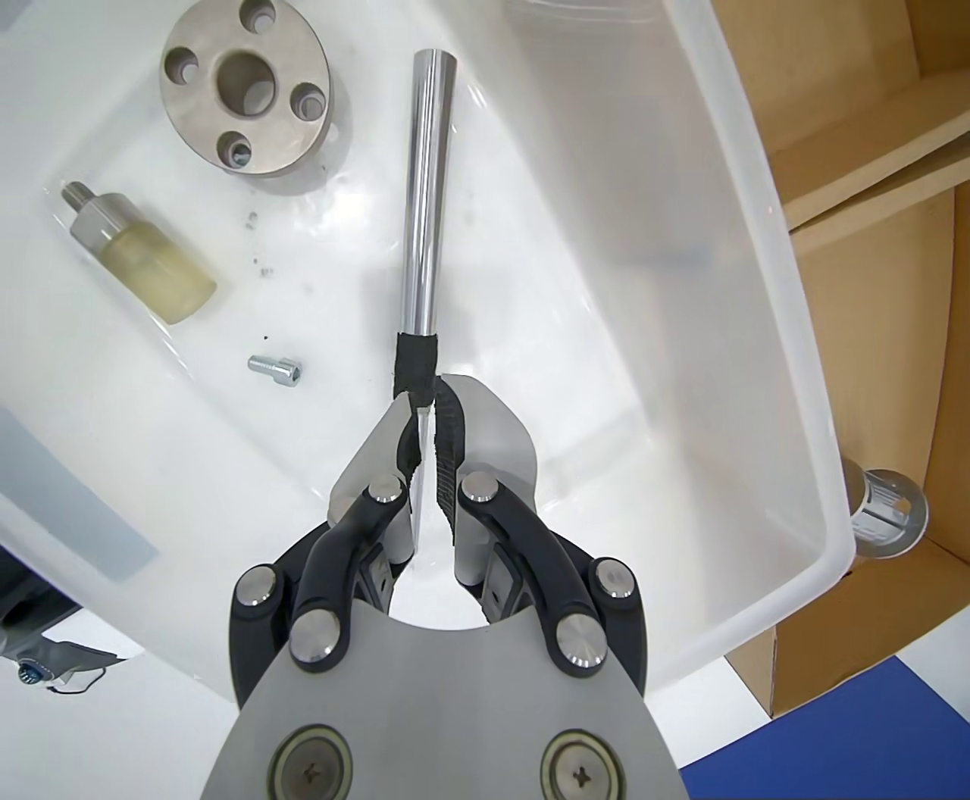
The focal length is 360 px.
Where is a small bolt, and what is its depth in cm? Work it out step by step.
Pixel: (284, 370)
Edges: (248, 359), (300, 377)
Size in pixels = √((300 − 248)² + (377 − 359)²) = 55 px
Physical size ≈ 2.4 cm
Distance = focal length × physical size / size in pixels = 360 × 2.4 / 55 = 15.7 cm
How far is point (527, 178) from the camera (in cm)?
15.7
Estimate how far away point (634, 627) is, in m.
0.062
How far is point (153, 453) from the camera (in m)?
0.176
